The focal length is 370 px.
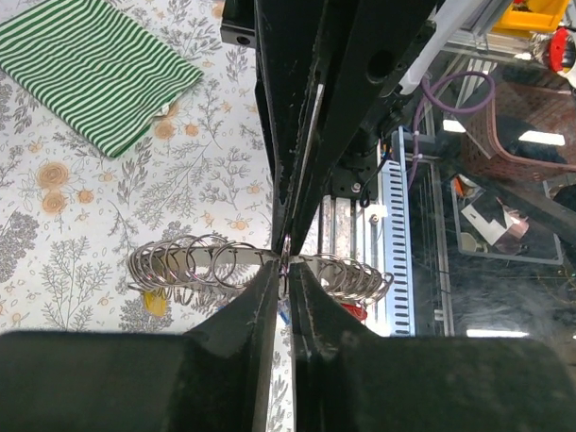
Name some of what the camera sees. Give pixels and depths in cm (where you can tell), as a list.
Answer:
- striped cloth [90, 66]: 55.4 cm
- keyring [199, 264]

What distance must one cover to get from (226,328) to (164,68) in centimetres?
58.0

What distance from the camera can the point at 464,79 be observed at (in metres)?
0.68

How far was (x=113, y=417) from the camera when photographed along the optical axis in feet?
0.10

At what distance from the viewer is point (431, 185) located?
570 mm

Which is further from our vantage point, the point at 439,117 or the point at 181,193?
the point at 439,117

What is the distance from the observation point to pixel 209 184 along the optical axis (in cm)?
51.9

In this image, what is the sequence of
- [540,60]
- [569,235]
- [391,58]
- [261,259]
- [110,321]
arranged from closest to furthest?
[391,58] → [261,259] → [110,321] → [569,235] → [540,60]

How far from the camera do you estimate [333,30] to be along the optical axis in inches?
3.95

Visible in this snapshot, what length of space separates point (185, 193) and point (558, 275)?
56.3 cm

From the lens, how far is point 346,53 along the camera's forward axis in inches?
4.00

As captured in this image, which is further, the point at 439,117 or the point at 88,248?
the point at 439,117

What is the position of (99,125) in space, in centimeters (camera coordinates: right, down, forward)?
(-26.6, -12.7, 51.8)

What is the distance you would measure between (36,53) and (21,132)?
134mm

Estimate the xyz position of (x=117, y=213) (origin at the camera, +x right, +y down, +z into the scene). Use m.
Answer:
(-0.226, -0.003, 0.485)

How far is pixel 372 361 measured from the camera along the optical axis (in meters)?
0.04

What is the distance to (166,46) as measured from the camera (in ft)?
1.91

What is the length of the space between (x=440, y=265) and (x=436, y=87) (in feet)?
1.10
